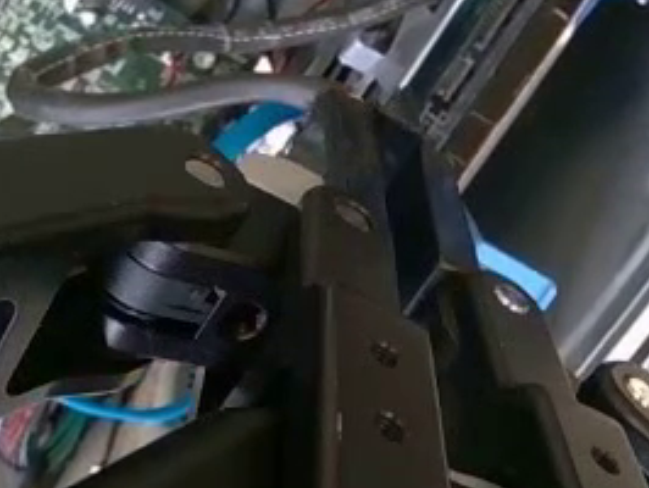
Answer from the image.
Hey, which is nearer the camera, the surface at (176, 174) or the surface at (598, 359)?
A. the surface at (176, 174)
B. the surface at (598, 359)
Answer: A.
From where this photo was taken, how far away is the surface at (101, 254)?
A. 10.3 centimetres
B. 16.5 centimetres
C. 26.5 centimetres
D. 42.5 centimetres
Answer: A.
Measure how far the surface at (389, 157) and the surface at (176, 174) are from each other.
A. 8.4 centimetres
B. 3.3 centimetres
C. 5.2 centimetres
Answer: C.
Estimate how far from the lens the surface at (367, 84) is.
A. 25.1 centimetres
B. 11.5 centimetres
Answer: A.
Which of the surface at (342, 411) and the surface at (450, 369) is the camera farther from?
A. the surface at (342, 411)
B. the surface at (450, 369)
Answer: B.
